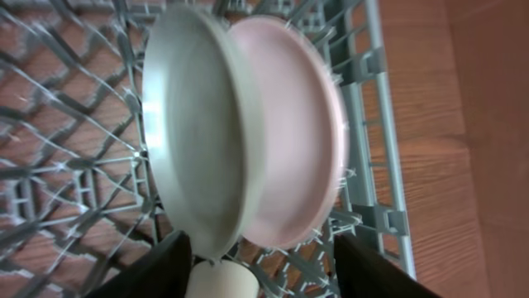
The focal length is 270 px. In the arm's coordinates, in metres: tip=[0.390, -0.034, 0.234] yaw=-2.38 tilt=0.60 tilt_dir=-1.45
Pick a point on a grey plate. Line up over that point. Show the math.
Grey plate: pixel (202, 112)
Spot straight below the gripper: (199, 194)
Gap right in the image ~ -0.002 m
Gap up in the image ~ 0.066 m
Image right, in the arm's axes = (cos(yaw), sin(yaw)) = (cos(-2.38), sin(-2.38)) = (-0.724, -0.690)
Image up, in the arm's axes = (-sin(yaw), cos(yaw)) = (0.690, -0.724)
Move = gap right * image right + gap up * image up = -0.002 * (-0.724, -0.690) + 0.066 * (0.690, -0.724) = (0.047, -0.046) m
New position = tip + move = (0.390, -0.034) + (0.047, -0.046) = (0.437, -0.080) m
Distance to move = sqrt(0.047**2 + (-0.046)**2) = 0.066 m
Lined up to begin with (within 0.02 m)? 0.066 >= 0.02, so no
